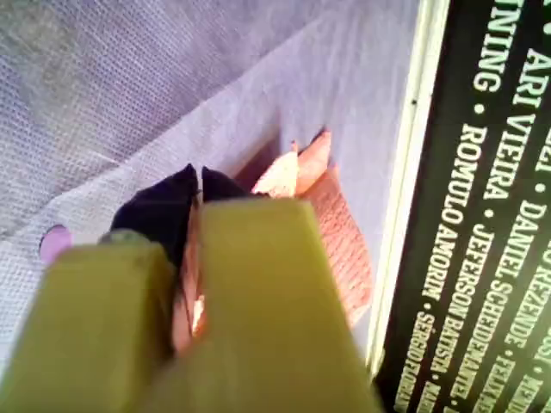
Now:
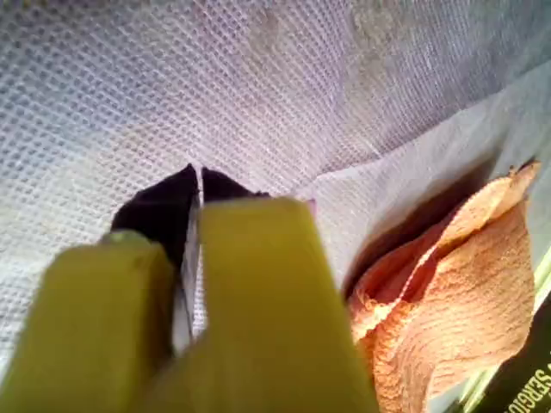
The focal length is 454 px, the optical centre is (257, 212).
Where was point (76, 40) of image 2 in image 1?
out of view
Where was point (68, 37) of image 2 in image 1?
out of view
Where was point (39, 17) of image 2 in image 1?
out of view
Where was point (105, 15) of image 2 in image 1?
out of view
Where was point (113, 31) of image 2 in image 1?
out of view
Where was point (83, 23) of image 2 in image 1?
out of view
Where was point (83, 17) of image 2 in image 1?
out of view
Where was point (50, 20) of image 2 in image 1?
out of view
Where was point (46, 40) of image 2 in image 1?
out of view
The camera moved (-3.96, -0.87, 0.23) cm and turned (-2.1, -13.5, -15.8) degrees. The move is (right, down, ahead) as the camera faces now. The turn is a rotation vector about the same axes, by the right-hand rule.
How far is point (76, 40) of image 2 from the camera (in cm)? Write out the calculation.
Match in image 1: out of view, so can't triangulate
Depth by eye ≈ 6.6 cm
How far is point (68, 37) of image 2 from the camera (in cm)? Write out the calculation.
Match in image 1: out of view, so can't triangulate
Depth by eye ≈ 6.6 cm
